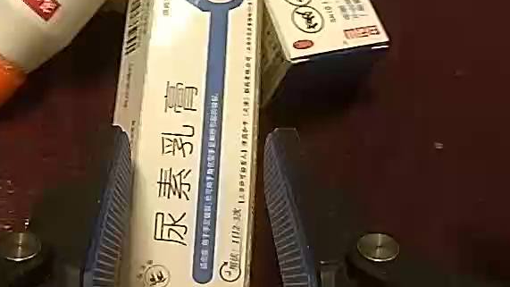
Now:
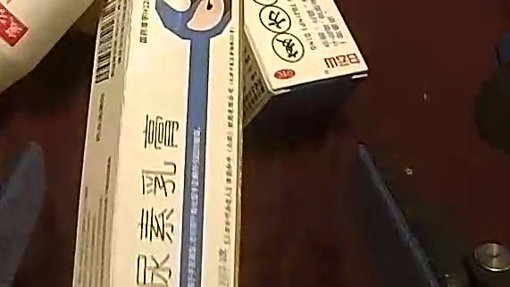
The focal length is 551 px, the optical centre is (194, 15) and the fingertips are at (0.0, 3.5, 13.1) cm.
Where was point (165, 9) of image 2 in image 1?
out of view
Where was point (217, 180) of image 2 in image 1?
[233, 142]
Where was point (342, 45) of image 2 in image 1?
[363, 17]
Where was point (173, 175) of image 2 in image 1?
[191, 137]
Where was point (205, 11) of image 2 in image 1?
out of view
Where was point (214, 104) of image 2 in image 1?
[232, 71]
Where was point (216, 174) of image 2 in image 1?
[232, 137]
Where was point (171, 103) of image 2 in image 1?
[190, 70]
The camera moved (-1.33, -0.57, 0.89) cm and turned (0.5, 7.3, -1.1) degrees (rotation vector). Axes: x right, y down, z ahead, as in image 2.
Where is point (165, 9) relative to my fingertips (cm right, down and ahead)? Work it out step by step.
Same point in image 1: out of view, so can't triangulate
Depth ~ 13.7 cm
Right of the camera = (x - centre x) * depth / focal length = (165 - 194) * 13.7 / 551 = -0.7 cm
Down from the camera = (y - centre y) * depth / focal length = (9 - 15) * 13.7 / 551 = -0.1 cm
Offset = (right, down, depth) - fingertips = (-0.7, -0.1, 13.7) - (0.0, 3.5, 13.1) = (-0.7, -3.6, 0.6) cm
Between the fingers? no
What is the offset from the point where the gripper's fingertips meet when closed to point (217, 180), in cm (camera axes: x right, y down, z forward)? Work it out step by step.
Same point in image 1: (233, 142)
Lens distortion: small
Without the rotation = (233, 142) rotated by (-0.5, -7.3, 1.1) degrees = (160, 147)
Disparity in x = 160 - 217 = -57 px
Pixels from centre = 160 - 194 = -34 px
Depth = (focal length * move right - pixels from centre * move ahead) / disparity = (551 * (-1.33) - (-34) * 0.89) / (-57) = (-732.83 - (-30.26)) / (-57) = -702.57 / (-57) = 12.3 cm
Right of the camera = (x - centre x) * depth / focal length = (217 - 194) * 12.3 / 551 = 0.5 cm
Down from the camera = (y - centre y) * depth / focal length = (180 - 15) * 12.3 / 551 = 3.7 cm
Offset = (right, down, depth) - fingertips = (0.5, 3.7, 12.3) - (0.0, 3.5, 13.1) = (0.5, 0.2, -0.8) cm
Between the fingers? yes
